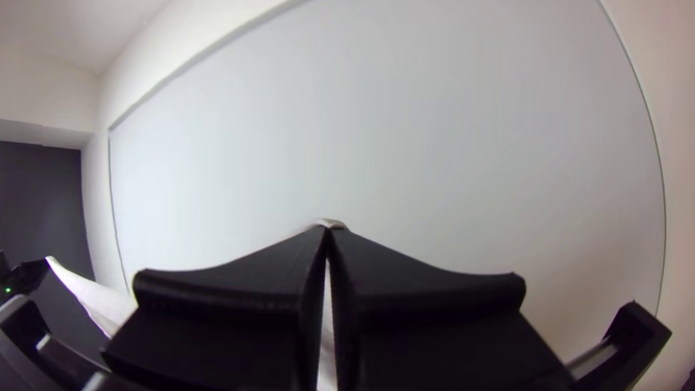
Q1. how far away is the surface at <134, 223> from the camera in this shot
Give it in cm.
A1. Roughly 84.7 centimetres.

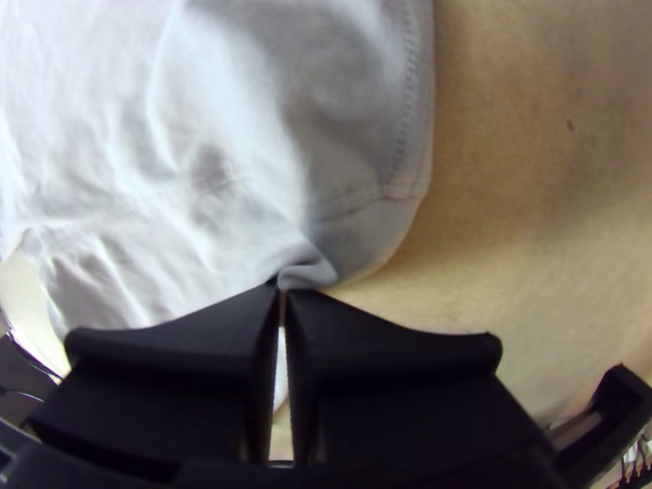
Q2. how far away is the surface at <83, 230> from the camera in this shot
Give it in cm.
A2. Roughly 12.2 centimetres.

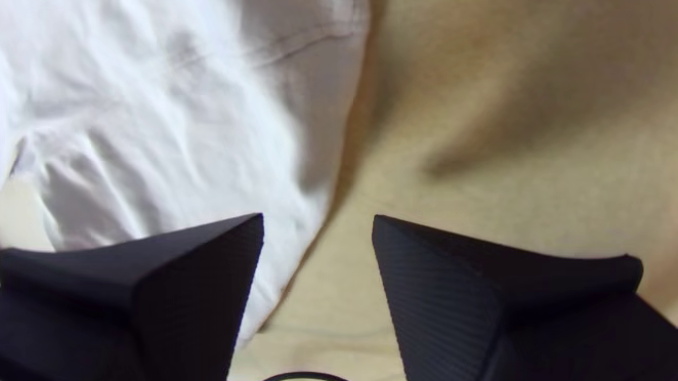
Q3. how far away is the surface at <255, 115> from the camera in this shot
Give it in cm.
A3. Roughly 11.7 centimetres.

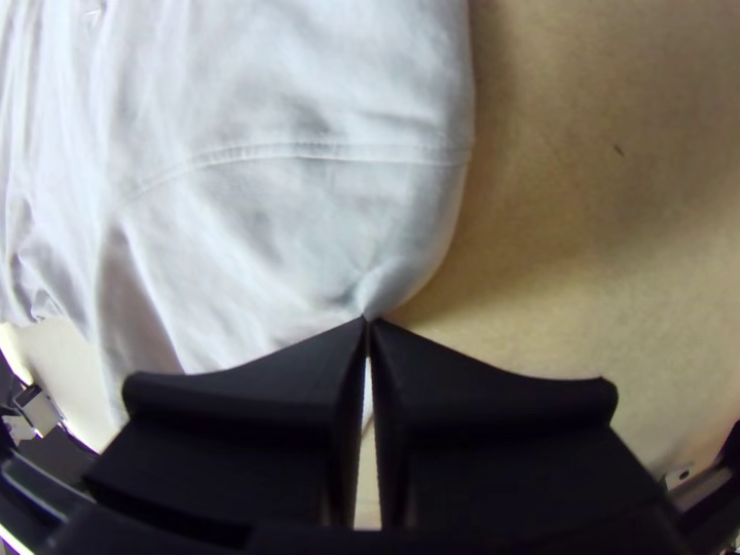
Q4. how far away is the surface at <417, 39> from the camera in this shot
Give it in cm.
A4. Roughly 6.9 centimetres.

